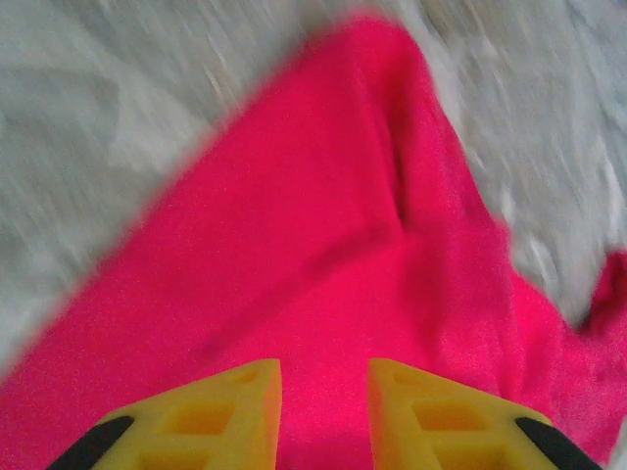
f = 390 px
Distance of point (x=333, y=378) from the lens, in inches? 8in
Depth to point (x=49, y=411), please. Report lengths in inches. 5in
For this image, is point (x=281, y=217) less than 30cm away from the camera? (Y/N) Y
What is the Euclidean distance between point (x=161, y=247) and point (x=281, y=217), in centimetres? 5cm
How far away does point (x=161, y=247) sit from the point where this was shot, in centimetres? 14cm
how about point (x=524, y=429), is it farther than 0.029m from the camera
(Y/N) Y
